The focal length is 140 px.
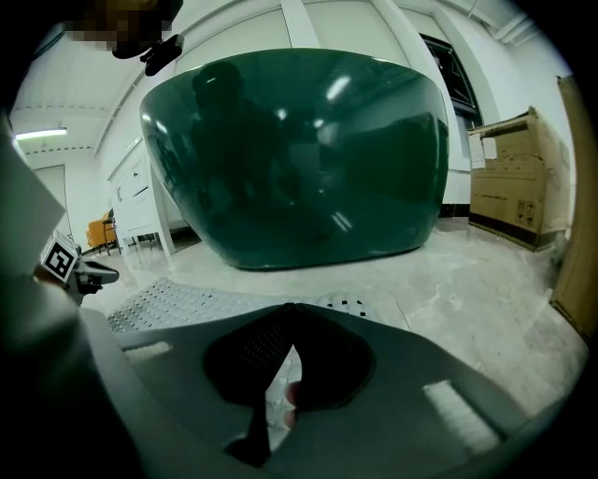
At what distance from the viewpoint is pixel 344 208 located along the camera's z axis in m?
0.314

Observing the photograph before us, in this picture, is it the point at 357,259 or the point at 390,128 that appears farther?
the point at 357,259

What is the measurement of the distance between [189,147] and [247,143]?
13.9 cm

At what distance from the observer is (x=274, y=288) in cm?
35.1

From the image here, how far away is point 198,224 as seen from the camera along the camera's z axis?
1.168 ft

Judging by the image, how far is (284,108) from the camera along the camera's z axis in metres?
0.201

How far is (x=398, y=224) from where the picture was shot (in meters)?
0.341

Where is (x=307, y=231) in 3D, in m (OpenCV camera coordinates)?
(0.021, -0.016, 0.350)

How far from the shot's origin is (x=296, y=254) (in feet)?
1.284

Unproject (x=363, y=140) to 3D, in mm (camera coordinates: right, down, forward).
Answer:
(126, -191, 232)

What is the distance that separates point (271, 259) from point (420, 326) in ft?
1.252

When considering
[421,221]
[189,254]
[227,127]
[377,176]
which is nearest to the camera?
[227,127]

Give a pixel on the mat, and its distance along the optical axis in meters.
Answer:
(177, 304), 0.291 meters

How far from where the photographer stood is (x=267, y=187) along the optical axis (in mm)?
287

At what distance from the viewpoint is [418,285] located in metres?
0.266

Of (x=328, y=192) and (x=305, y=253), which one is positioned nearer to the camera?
(x=328, y=192)

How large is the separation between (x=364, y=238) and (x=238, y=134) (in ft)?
1.254

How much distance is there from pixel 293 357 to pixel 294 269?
0.884ft
